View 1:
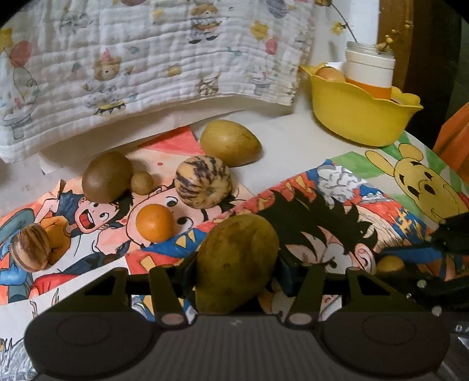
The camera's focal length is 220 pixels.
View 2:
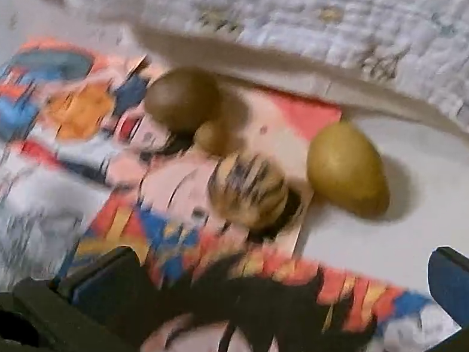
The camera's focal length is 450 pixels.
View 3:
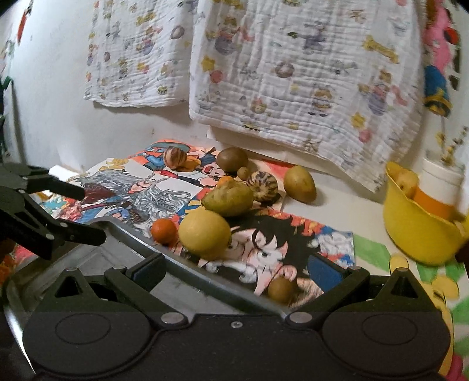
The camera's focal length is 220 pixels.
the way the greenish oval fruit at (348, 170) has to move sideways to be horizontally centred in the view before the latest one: left.
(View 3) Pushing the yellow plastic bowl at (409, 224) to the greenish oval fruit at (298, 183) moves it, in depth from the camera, farther
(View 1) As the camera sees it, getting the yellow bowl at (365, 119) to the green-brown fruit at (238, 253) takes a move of 18.2 centimeters left, 14.7 centimeters down and 13.4 centimeters back.
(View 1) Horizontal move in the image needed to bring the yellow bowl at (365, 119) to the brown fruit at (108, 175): left.
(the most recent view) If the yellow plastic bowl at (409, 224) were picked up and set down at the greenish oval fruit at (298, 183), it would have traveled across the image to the left.
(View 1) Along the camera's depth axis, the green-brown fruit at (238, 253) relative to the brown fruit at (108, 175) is closer.
